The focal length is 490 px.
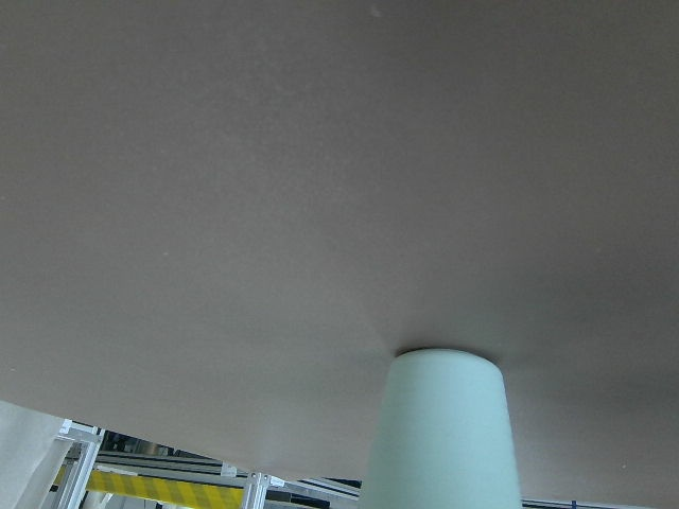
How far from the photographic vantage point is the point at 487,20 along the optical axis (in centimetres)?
9.2

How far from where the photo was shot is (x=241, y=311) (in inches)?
9.38

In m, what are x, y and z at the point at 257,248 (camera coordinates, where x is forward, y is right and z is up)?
(0.180, -0.030, 0.003)

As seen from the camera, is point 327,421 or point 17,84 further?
point 327,421

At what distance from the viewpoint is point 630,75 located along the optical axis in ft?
0.32

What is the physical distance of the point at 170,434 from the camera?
2.271ft

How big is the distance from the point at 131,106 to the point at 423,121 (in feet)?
0.24

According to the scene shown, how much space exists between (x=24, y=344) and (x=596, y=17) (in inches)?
15.70

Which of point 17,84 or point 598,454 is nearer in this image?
point 17,84

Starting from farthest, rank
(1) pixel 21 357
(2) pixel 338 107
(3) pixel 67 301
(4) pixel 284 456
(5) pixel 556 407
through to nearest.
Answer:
(4) pixel 284 456 → (1) pixel 21 357 → (5) pixel 556 407 → (3) pixel 67 301 → (2) pixel 338 107

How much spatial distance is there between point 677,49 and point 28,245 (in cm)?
22.9

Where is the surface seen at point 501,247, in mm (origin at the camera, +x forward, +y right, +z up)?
(157, 51, 3)

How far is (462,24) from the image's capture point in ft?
0.31

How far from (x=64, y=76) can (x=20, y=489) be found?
1.35 m

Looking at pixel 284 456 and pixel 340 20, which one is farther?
pixel 284 456

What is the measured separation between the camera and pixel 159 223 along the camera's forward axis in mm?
174

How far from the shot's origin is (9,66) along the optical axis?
0.12 metres

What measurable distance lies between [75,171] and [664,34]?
0.16 m

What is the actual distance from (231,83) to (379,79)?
3.4cm

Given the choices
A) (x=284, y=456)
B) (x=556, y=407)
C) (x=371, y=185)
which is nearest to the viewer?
(x=371, y=185)

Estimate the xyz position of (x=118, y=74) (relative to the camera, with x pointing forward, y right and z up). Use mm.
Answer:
(116, -52, 43)

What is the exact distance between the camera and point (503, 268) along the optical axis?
0.552ft

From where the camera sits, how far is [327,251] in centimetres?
17.5
